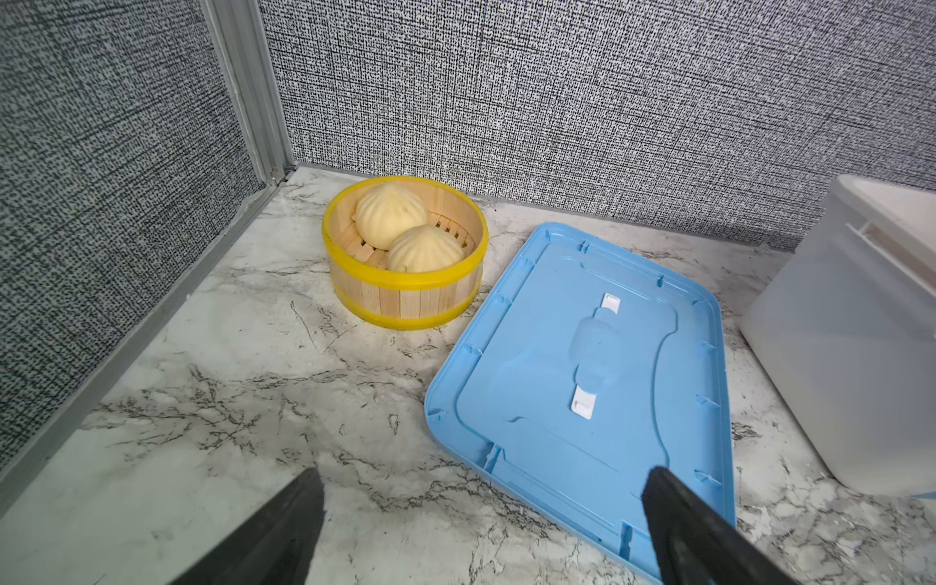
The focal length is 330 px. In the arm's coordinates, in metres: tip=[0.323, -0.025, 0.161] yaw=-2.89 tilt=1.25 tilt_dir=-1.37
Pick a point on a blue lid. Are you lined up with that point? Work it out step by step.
Blue lid: at (576, 393)
Where the gripper would land if lowered straight down: (438, 574)
Offset right in the image ≈ 0.115 m
Offset up in the image ≈ 0.123 m
Image right, in the arm's axes = (cos(yaw), sin(yaw)) = (cos(-2.89), sin(-2.89)) = (-0.969, -0.249)
Image up, in the arm's axes = (-sin(yaw), cos(yaw)) = (0.249, -0.969)
Move = offset right × image right + offset up × image up = 0.115 × (-0.969, -0.249) + 0.123 × (0.249, -0.969) = (-0.081, -0.148) m
Target = tip + move = (0.323, -0.025) + (-0.081, -0.148) = (0.242, -0.173) m
Distance to move = √((-0.081)² + (-0.148)²) = 0.169 m
Lined up (within 0.02 m)? 0.169 ≥ 0.02, so no
